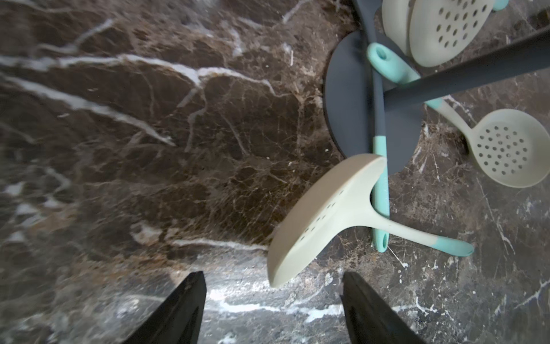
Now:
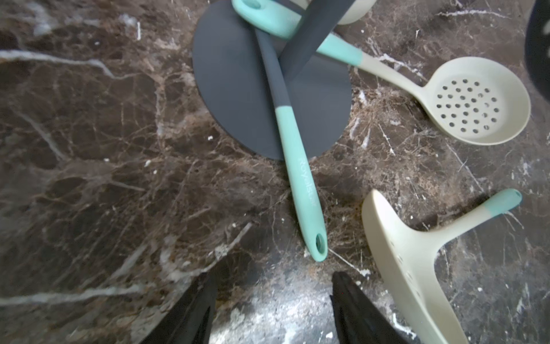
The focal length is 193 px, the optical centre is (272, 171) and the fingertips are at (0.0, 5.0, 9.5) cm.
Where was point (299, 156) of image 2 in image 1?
[384, 176]
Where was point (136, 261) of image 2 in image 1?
[279, 230]
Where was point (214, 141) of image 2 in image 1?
[329, 153]
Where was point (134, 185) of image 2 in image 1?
[282, 178]
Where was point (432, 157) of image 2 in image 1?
[464, 187]
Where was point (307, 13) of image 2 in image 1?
[426, 77]
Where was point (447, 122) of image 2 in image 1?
[482, 160]
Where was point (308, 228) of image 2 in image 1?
[382, 228]
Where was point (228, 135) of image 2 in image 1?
[338, 149]
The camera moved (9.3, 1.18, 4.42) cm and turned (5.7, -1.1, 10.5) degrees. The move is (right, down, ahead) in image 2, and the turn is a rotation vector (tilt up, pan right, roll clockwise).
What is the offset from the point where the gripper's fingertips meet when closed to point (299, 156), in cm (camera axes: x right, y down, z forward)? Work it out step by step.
Match in image 1: (384, 176)
Lens distortion: small
Corrected for the turn = (384, 176) rotated by (-5.7, 1.1, -10.5) degrees = (390, 174)
Disparity in x = 390 - 299 = 91 px
Pixels from centre = 390 - 272 = 118 px
Depth = (focal length × move right - pixels from centre × move ahead) / disparity = (193 × 9.3 - 118 × 4.42) / 91 = (1794.9 - 521.56) / 91 = 1273.34 / 91 = 14.0 cm
Right of the camera = (x - centre x) × depth / focal length = (299 - 272) × 14.0 / 193 = 2.0 cm
Down from the camera = (y - centre y) × depth / focal length = (156 - 171) × 14.0 / 193 = -1.1 cm
From the fingertips = (right, down, depth) - fingertips = (2.0, -1.1, 14.0) - (0.0, 5.0, 9.5) = (2.0, -6.1, 4.5) cm
Between the fingers? no
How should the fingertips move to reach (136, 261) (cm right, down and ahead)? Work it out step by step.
Match in image 1: (279, 230)
Lens distortion: small
Corrected for the turn = (279, 230) rotated by (-5.7, 1.1, -10.5) degrees = (296, 249)
Disparity in x = 296 - 136 = 160 px
Pixels from centre = 296 - 272 = 24 px
Depth = (focal length × move right - pixels from centre × move ahead) / disparity = (193 × 9.3 - 24 × 4.42) / 160 = (1794.9 - 106.08) / 160 = 1688.82 / 160 = 10.6 cm
Right of the camera ≈ -7.6 cm
Down from the camera ≈ 4.6 cm
From the fingertips = (right, down, depth) - fingertips = (-7.6, 4.6, 10.6) - (0.0, 5.0, 9.5) = (-7.6, -0.4, 1.1) cm
Between the fingers? no
